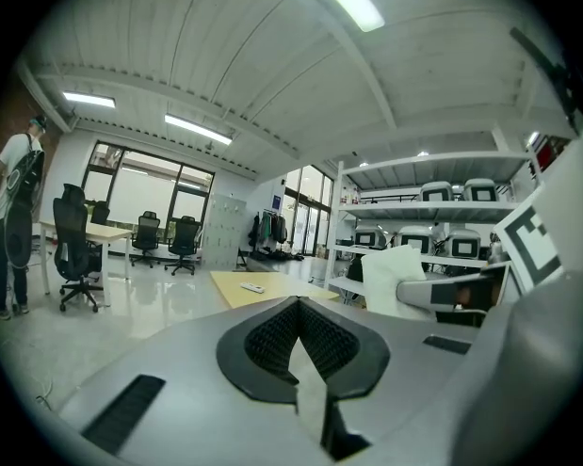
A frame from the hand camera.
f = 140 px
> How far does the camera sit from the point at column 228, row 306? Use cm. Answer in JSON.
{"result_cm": 50.8}
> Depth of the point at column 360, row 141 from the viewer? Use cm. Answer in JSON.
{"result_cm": 186.7}
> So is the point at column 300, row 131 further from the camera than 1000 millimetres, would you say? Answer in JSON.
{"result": true}
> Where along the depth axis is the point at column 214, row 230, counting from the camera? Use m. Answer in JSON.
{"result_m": 3.214}
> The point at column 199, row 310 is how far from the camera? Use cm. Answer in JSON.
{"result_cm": 153.1}
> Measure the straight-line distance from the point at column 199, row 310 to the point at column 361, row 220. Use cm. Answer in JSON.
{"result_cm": 245.6}
